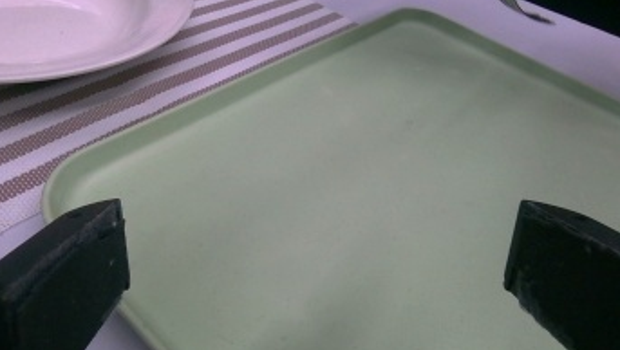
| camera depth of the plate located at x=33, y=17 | 0.256m |
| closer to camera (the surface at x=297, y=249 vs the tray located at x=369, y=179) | The surface at x=297, y=249 |
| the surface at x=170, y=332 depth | 0.143m |
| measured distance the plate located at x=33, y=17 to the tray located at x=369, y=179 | 0.250m |
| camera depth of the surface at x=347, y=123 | 0.257m |
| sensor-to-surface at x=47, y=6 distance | 0.269m |
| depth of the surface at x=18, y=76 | 0.169m |
